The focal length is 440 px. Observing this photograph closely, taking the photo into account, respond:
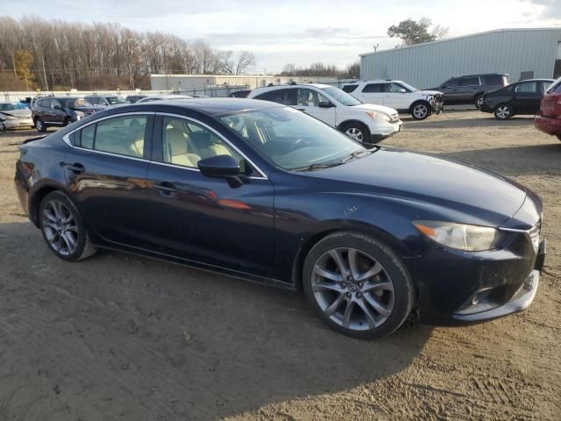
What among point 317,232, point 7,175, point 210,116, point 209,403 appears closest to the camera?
point 209,403

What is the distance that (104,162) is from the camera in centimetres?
399

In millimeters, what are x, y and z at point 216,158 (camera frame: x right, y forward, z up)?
(-464, 3191, 375)

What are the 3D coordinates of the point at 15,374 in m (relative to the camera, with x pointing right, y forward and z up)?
(-1.67, 2.80, -1.04)

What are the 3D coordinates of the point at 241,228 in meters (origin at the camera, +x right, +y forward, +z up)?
(-0.29, 3.27, -0.13)

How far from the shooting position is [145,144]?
12.5 feet

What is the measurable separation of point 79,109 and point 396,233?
1983 centimetres

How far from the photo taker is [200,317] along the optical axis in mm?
3395

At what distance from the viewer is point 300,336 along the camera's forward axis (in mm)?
3092

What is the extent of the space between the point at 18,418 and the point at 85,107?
19.6 meters

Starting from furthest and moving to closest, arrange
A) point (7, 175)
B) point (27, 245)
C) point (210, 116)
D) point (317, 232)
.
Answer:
point (7, 175), point (27, 245), point (210, 116), point (317, 232)

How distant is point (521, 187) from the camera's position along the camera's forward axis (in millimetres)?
3434

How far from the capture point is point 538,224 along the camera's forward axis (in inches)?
117

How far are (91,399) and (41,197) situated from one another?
270cm

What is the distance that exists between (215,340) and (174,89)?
258 feet

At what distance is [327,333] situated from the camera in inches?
122

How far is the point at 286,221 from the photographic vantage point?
3.07 m

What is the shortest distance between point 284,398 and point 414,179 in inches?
66.8

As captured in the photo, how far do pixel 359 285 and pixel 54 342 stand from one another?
7.10 ft

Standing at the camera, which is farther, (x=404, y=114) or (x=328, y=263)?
(x=404, y=114)

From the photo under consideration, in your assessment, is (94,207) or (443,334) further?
(94,207)

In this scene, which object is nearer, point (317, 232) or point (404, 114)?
point (317, 232)

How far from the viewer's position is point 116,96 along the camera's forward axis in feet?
84.6
